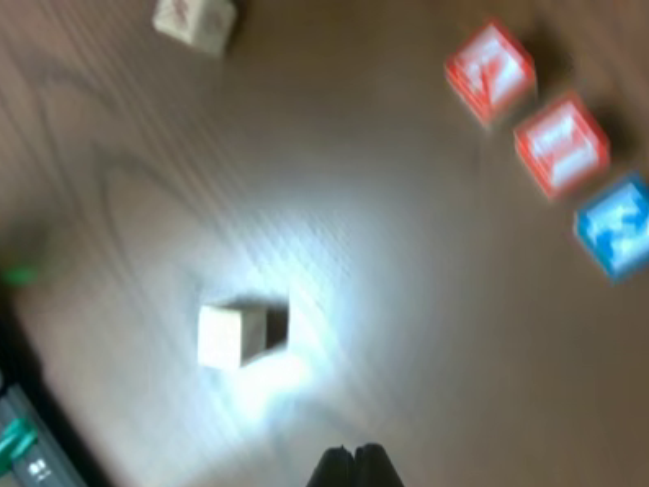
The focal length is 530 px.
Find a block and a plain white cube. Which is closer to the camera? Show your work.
Block: at (559, 139), depth ≈ 23.2 cm
Plain white cube: at (232, 326), depth ≈ 30.5 cm
Depths: 23.2 < 30.5
Answer: block
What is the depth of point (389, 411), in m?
0.309
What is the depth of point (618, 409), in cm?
26.3
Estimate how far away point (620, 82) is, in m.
0.247
